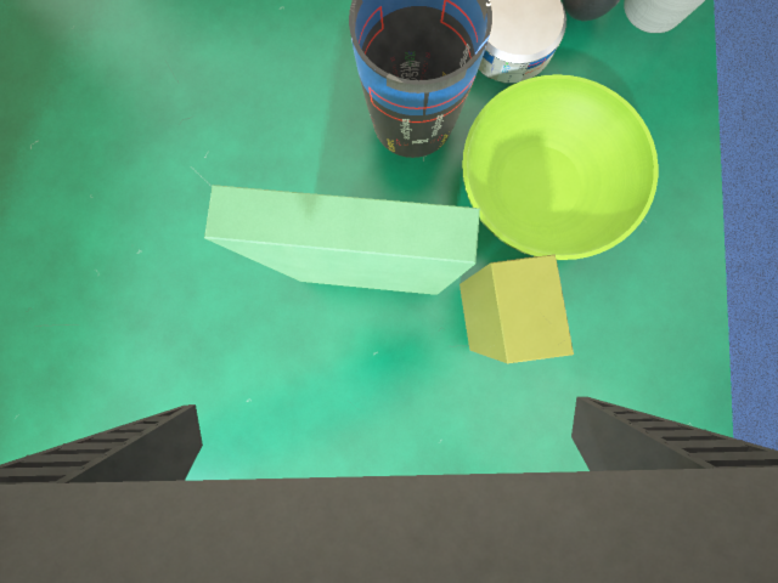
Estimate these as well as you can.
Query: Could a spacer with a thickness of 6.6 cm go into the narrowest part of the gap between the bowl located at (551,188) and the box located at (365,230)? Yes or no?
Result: no
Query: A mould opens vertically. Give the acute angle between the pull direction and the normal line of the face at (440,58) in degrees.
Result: 85
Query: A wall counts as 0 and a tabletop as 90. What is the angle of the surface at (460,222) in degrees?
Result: 90
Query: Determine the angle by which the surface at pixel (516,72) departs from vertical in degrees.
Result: 0
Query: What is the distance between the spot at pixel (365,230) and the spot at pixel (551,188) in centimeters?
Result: 24.5
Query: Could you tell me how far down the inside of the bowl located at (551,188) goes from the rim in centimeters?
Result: 4.0
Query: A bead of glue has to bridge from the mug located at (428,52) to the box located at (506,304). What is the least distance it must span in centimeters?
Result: 12.3
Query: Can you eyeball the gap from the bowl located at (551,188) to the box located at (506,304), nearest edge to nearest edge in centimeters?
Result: 1.7
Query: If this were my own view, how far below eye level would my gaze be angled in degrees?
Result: 84
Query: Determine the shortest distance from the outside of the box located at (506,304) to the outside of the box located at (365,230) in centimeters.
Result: 2.0
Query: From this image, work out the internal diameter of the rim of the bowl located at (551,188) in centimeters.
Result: 15.5
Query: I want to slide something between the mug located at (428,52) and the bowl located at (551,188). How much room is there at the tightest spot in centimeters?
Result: 1.4
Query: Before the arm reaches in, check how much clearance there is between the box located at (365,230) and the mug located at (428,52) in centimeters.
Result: 9.8
